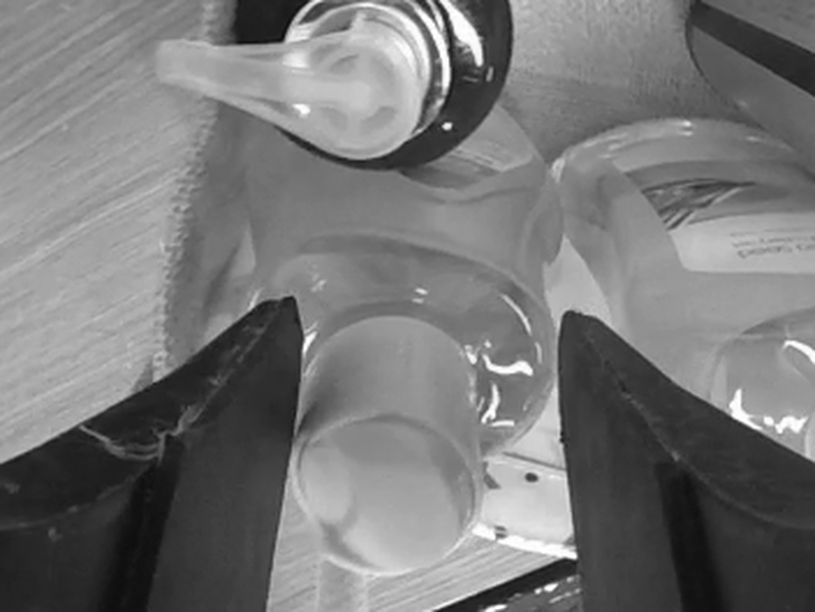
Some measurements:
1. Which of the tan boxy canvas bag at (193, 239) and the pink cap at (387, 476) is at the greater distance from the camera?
The tan boxy canvas bag.
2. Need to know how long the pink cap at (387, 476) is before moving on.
About 4.1 cm.
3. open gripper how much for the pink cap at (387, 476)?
About 2.7 cm.
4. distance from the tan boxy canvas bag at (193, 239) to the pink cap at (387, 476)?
About 7.1 cm.
